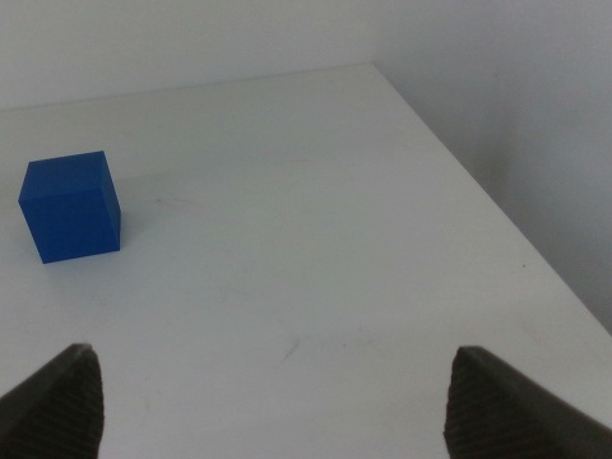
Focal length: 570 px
How far ahead of the fingertips, along the gripper's axis, is the solid blue cube?
1: 69.5 centimeters
2: 41.0 centimeters
3: 24.2 centimeters
Answer: 3
Figure out whether the solid blue cube lies left or right of the hand.
1: right
2: left
Answer: 2
